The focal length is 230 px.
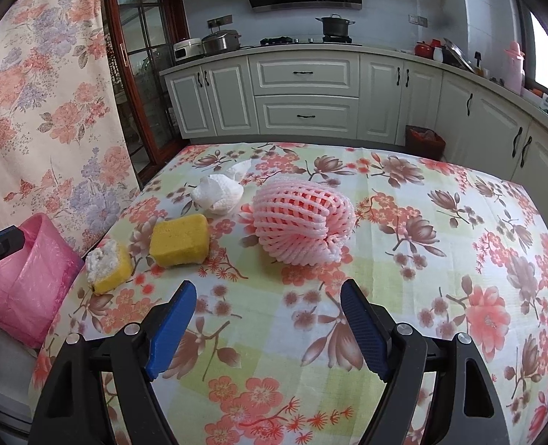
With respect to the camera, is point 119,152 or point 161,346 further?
point 119,152

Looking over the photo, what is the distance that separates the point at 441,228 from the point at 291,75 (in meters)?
1.437

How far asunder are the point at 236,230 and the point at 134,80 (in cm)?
184.0

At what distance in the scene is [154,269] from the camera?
0.765ft

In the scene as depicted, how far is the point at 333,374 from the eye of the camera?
142 mm

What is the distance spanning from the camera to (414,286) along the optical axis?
183 mm

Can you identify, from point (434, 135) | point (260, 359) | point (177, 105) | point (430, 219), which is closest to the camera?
point (260, 359)

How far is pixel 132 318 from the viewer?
0.621ft

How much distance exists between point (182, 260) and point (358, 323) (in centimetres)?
18.9

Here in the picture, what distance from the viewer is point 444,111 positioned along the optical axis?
3.296 ft

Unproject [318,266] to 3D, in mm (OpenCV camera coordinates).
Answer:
(43, 43, 216)

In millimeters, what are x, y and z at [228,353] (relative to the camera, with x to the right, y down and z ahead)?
(-37, 110, 163)

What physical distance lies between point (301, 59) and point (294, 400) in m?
1.586

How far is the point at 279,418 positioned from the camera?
0.121 m

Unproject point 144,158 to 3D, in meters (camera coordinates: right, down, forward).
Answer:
(-1.159, -0.584, 1.733)

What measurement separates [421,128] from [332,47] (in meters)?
0.783

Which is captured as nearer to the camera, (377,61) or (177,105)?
(377,61)

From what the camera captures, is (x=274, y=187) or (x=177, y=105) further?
(x=177, y=105)

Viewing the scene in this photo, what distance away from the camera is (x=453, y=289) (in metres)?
0.171

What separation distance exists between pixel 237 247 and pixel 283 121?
59.28 inches

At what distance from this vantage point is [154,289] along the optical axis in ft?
0.704

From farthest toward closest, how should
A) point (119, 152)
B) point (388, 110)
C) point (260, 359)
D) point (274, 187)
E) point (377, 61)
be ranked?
point (388, 110), point (377, 61), point (119, 152), point (274, 187), point (260, 359)

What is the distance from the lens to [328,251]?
19.2 centimetres
